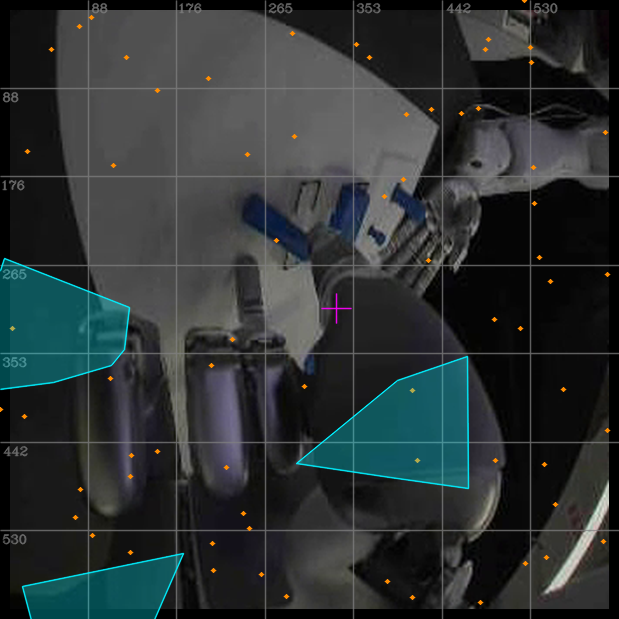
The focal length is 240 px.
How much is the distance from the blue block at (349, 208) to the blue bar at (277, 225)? Around 6.2 centimetres.
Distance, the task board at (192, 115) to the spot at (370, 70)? Around 15.0 centimetres.
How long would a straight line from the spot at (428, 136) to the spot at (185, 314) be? Around 38.0 centimetres.
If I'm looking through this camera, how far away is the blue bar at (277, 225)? Around 14.9 centimetres.
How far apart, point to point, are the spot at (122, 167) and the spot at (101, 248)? Around 3.4 centimetres.
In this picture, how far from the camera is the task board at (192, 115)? Around 8.9 centimetres.
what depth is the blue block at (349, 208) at Around 17.7 centimetres.
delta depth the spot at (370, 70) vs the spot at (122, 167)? Around 7.4 centimetres.
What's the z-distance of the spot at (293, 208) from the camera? Around 17.5 centimetres.
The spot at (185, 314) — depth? Around 15.4 centimetres.
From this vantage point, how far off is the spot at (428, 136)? Around 30.4 centimetres.
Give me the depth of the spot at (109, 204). Around 8.2 centimetres.
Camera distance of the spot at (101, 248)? Around 8.8 centimetres.
